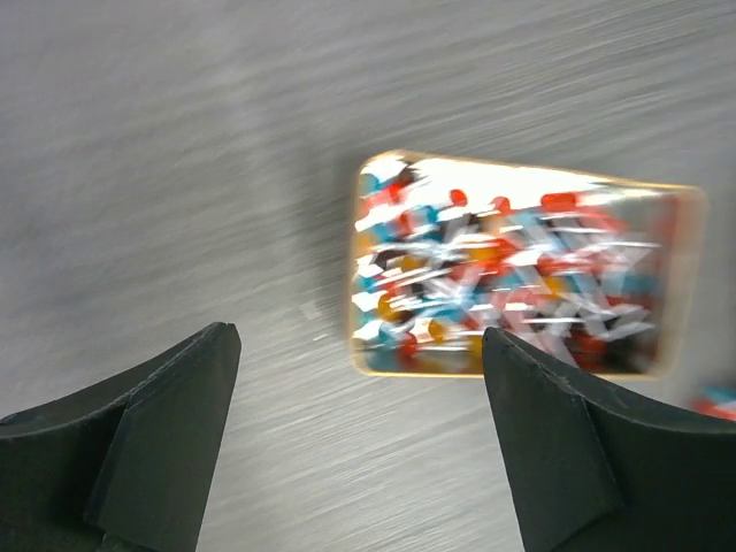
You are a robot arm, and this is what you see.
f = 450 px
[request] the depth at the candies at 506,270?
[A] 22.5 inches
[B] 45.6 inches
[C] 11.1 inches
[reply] C
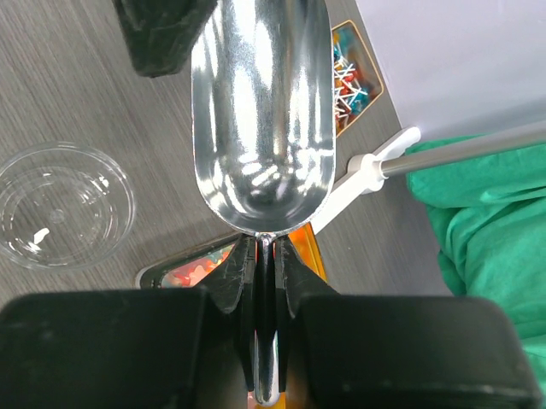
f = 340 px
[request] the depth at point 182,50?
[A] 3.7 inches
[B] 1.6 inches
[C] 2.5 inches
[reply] A
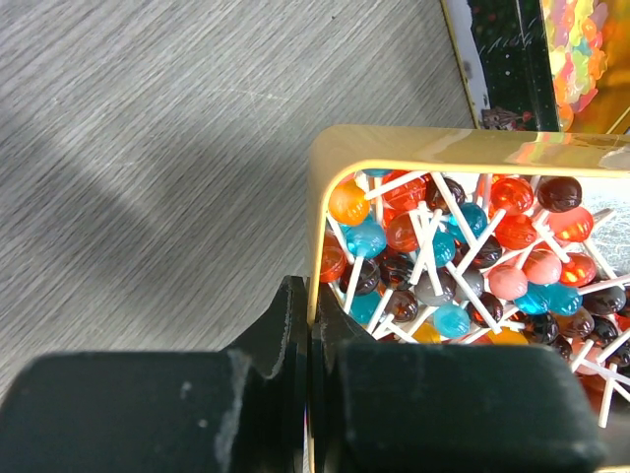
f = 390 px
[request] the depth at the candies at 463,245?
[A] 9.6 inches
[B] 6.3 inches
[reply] B
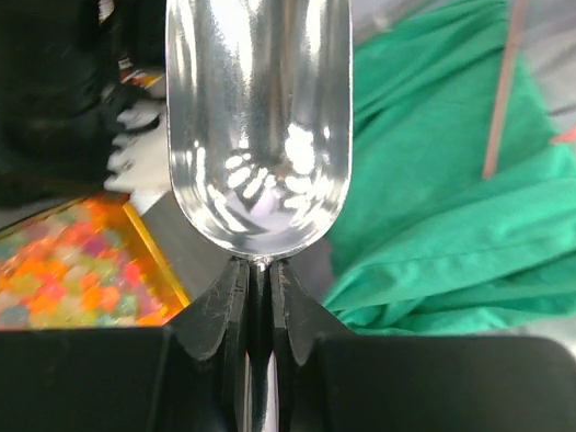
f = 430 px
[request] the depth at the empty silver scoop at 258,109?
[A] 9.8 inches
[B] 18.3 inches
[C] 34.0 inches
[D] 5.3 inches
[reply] D
